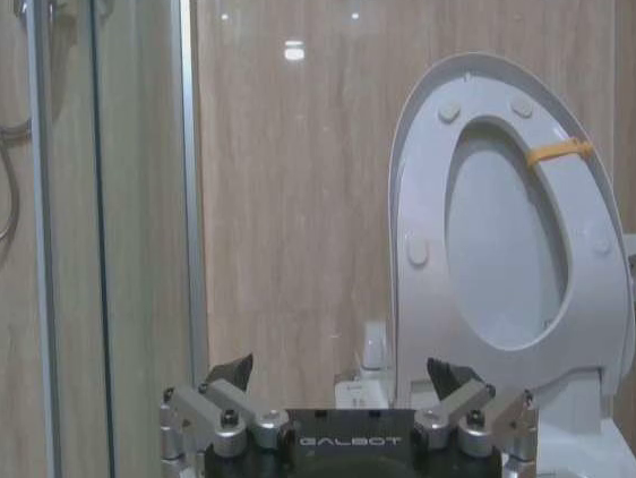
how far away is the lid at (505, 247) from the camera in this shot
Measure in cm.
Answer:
65.8 cm
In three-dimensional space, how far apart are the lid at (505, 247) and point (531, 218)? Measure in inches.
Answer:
2.5 in
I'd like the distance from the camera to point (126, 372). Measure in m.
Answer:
0.576 m
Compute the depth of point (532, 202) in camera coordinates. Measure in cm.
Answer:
66.1 cm
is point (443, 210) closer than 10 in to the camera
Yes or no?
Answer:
No
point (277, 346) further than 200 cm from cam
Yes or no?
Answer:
No
